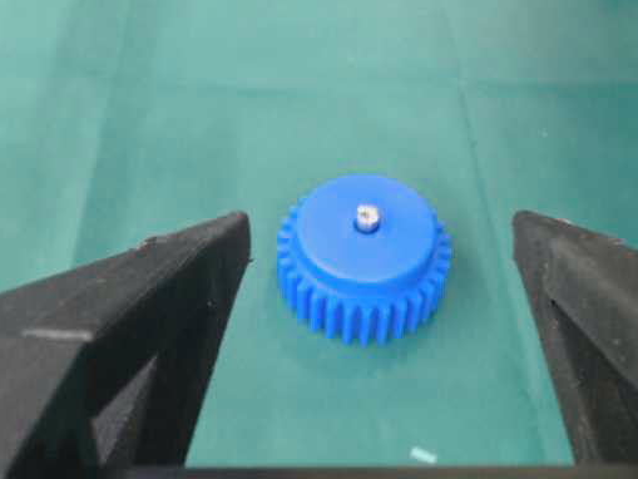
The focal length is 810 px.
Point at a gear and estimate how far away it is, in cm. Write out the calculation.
Pixel: (365, 252)
Edges: (277, 259), (450, 259)
Size in pixels = 450 - 277 = 173 px
Actual size ≈ 9.0 cm
Depth = focal length * actual size / size in pixels = 810 * 9.0 / 173 = 42.1 cm
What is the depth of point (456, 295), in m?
0.444
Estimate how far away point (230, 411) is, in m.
0.386
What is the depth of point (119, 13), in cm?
58.6
